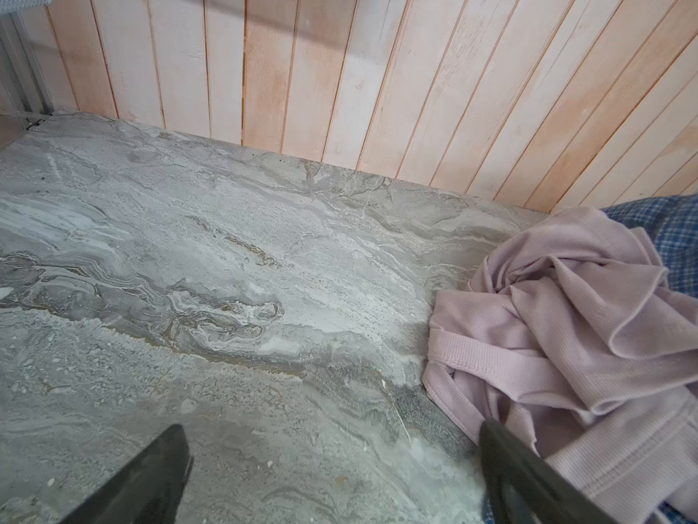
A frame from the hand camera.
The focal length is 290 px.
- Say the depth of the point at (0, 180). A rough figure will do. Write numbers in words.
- Twenty-nine centimetres
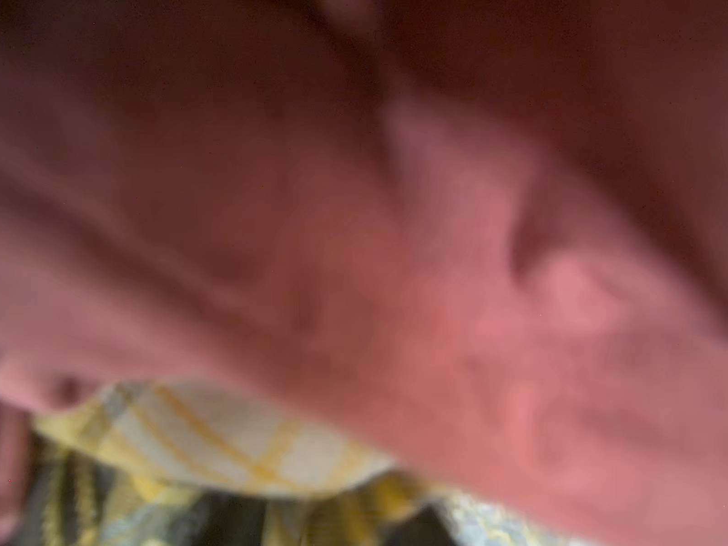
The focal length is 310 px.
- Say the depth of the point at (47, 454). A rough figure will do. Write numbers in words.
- Six centimetres
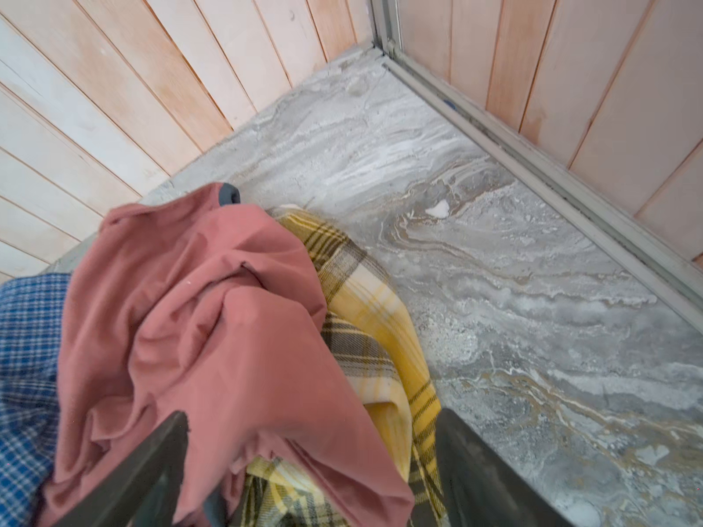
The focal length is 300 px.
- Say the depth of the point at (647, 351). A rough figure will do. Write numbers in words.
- Twenty-two centimetres
